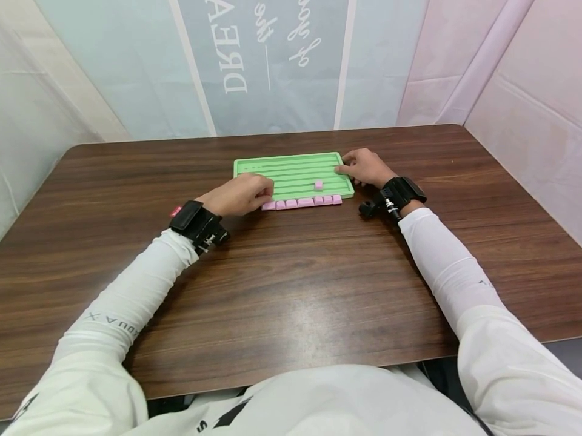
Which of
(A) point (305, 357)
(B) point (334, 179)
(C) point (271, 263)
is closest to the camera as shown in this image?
(A) point (305, 357)

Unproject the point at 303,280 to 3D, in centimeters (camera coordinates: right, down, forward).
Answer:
(2.0, 10.8, 43.7)

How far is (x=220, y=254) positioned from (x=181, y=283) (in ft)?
0.25

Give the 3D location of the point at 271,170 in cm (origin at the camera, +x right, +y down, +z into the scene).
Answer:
(-4.0, -11.2, 60.1)

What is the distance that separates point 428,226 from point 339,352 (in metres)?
0.24

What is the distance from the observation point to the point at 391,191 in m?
0.48

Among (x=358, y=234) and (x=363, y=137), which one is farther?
(x=363, y=137)

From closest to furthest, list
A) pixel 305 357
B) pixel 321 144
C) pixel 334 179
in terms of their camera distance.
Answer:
pixel 305 357, pixel 334 179, pixel 321 144

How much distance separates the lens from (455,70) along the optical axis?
2.028 ft

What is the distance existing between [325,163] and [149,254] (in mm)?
389

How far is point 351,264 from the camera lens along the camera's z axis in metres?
0.45

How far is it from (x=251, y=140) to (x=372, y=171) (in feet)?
1.11

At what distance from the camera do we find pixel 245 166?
0.62 metres

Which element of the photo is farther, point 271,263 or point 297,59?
point 297,59

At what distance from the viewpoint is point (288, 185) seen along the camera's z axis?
0.57 metres

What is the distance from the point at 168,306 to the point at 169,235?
0.391ft

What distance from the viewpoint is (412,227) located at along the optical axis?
1.414 feet

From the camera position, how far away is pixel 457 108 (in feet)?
2.29

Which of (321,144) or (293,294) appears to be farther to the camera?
(321,144)

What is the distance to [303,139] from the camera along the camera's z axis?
70.1 centimetres

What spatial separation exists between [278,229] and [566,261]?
48.7 centimetres

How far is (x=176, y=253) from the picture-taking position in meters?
0.39

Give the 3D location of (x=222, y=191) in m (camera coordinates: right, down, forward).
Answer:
(-0.104, -0.045, 0.440)
